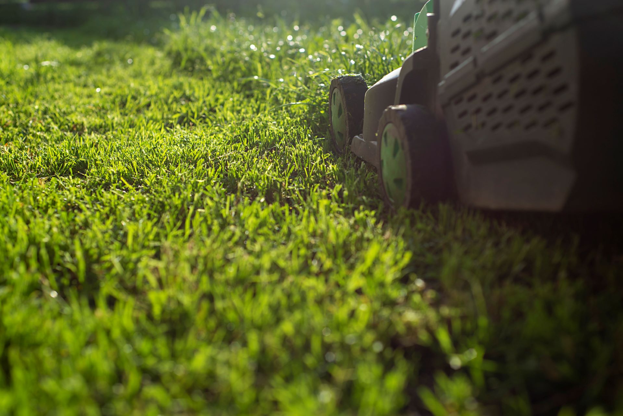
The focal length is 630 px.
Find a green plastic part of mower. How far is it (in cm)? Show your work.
Location: (394, 165)
Endpoints: (389, 123), (398, 205)
Span in pixels = √((398 - 389)² + (205 - 123)²) = 82 px
Physical span ≈ 14.5 cm
Distance = focal length × physical span / span in pixels = 630 × 14.5 / 82 = 111.4 cm
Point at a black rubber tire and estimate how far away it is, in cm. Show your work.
Location: (419, 155)
Endpoints: (407, 105), (432, 202)
Span in pixels = √((432 - 407)² + (202 - 105)²) = 100 px
Physical span ≈ 16.4 cm
Distance = focal length × physical span / span in pixels = 630 × 16.4 / 100 = 103.3 cm
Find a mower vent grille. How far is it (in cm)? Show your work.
Location: (522, 98)
Endpoints: (454, 134), (575, 69)
Span in pixels = √((575 - 454)² + (134 - 69)²) = 137 px
Physical span ≈ 18.6 cm
Distance = focal length × physical span / span in pixels = 630 × 18.6 / 137 = 85.5 cm
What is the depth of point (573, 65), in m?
0.795
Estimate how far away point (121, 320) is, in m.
0.811
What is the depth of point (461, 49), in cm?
96.5
